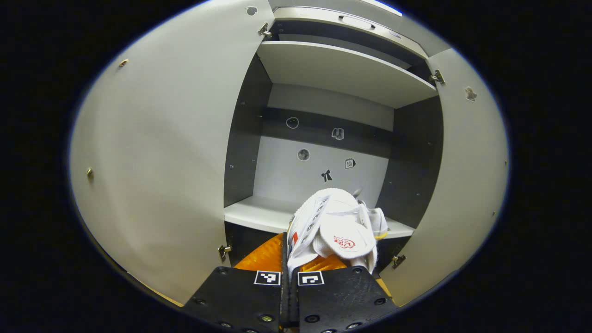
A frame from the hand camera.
Q: Is the separation between the point at [297, 150] and the camera under 100 centimeters? Answer yes or no.
A: yes
Q: Estimate depth: the point at [265, 214].
A: The point at [265, 214] sits about 32.5 centimeters away.
Q: Looking at this photo, what's the depth of the point at [268, 68]?
A: The point at [268, 68] sits about 34.2 centimeters away.
Q: What's the depth of the point at [212, 226] in this frame?
A: Roughly 21.3 centimeters.
Q: Depth comparison between the point at [232, 182] and the point at [293, 151]: which is farther?
A: The point at [293, 151], it's more distant.
